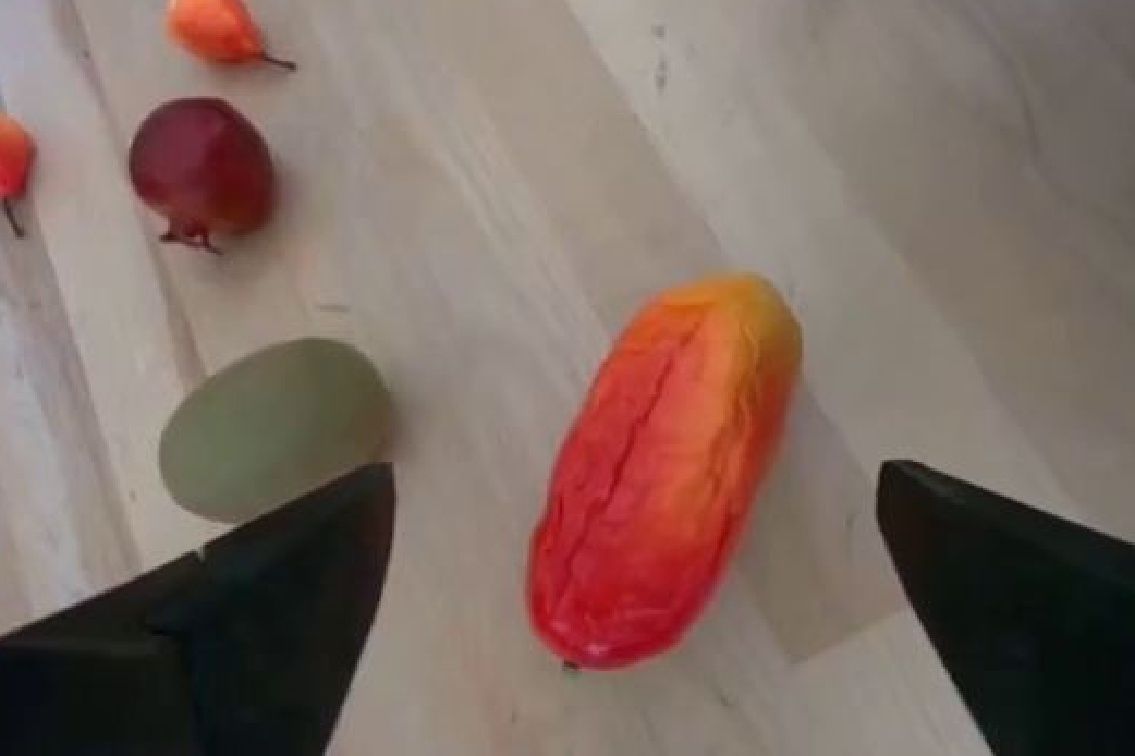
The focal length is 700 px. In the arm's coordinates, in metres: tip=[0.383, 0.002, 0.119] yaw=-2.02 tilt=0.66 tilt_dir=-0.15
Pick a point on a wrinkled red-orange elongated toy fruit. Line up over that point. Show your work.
Wrinkled red-orange elongated toy fruit: at (674, 434)
Spot straight below the gripper: (669, 516)
Gap right in the image ≈ 0.001 m
Gap up in the image ≈ 0.021 m
Image right, in the arm's axes = (cos(yaw), sin(yaw)) = (cos(-2.02), sin(-2.02)) = (-0.434, -0.901)
Image up, in the arm's axes = (-sin(yaw), cos(yaw)) = (0.901, -0.434)
Move = gap right × image right + gap up × image up = 0.001 × (-0.434, -0.901) + 0.021 × (0.901, -0.434) = (0.018, -0.010) m
Goal = tip + move = (0.383, 0.002) + (0.018, -0.010) = (0.401, -0.008) m
Distance to move = √(0.018² + (-0.010)²) = 0.021 m
Lined up before moving (within 0.02 m)? 0.021 ≥ 0.02, so no
